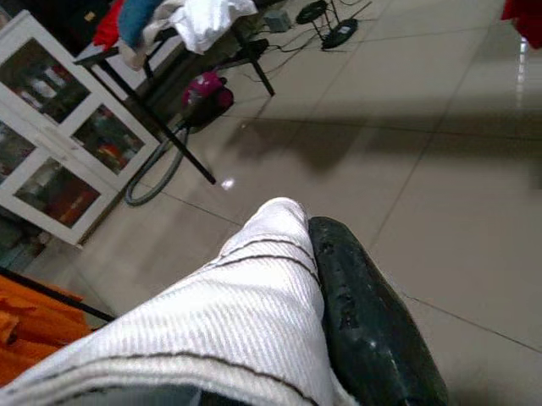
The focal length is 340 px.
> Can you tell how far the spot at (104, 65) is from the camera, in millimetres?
Looks like 1075 mm.
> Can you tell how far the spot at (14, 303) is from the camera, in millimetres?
Looks like 882 mm.
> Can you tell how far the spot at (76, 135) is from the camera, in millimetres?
Looks like 1538 mm.
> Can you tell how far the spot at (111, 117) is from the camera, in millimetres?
Looks like 1598 mm.
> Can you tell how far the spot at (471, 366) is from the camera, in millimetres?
Looks like 676 mm.
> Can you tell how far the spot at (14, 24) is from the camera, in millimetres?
Looks like 1300 mm.
